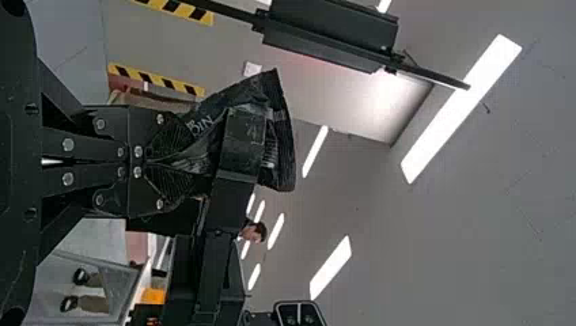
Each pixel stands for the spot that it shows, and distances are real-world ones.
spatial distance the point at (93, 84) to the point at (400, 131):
2.69 m
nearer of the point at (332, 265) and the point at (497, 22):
the point at (497, 22)
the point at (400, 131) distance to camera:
2.87 m
